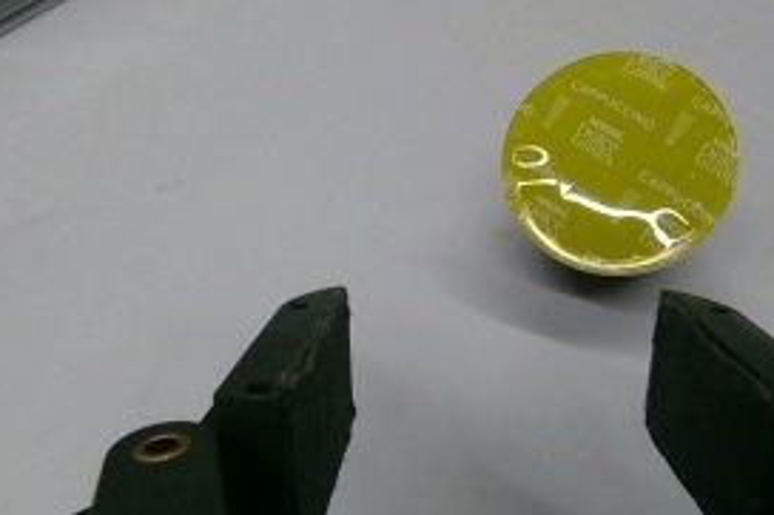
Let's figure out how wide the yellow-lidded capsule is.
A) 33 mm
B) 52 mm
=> B) 52 mm
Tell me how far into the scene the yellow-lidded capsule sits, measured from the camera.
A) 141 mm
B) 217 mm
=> A) 141 mm
